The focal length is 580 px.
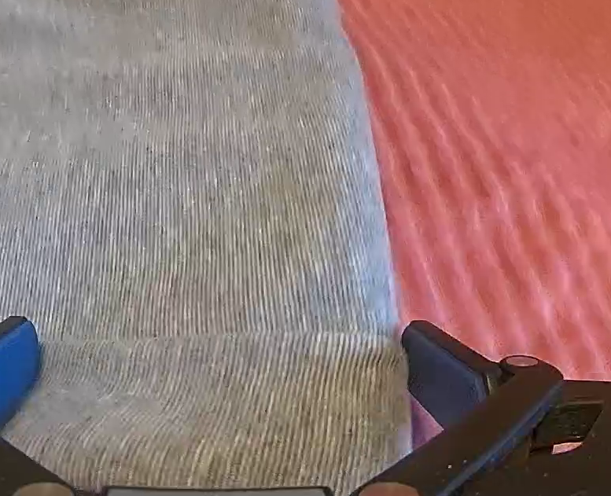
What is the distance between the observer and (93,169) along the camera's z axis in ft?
0.641

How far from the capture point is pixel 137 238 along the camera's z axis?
0.594 feet

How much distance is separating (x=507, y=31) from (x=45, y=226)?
1.048 feet

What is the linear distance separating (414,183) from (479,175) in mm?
32

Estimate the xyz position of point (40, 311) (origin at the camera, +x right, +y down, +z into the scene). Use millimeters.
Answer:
(-79, 21, 160)

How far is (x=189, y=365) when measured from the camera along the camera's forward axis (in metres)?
0.156

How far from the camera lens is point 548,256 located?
8.40 inches

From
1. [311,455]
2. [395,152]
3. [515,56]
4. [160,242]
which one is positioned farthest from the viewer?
[515,56]

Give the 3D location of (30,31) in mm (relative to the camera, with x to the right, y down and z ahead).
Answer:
(-125, -99, 230)

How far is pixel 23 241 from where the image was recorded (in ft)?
0.570

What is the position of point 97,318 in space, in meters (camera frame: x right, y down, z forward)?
(-0.061, 0.022, 0.163)

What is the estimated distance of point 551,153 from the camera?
263mm

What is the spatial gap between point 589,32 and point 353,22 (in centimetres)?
19.8

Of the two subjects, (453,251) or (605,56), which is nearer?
(453,251)

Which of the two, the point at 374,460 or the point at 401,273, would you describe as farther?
the point at 401,273

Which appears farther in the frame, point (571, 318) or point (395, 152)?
point (395, 152)

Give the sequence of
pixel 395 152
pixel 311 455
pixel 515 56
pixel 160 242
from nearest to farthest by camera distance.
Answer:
pixel 311 455
pixel 160 242
pixel 395 152
pixel 515 56

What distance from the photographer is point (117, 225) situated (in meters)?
0.183

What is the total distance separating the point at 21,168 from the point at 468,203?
0.573 feet

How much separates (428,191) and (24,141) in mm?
162

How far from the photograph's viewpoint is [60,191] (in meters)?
0.188

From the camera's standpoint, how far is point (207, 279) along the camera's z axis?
175 millimetres

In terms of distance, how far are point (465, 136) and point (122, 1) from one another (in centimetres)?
17.5
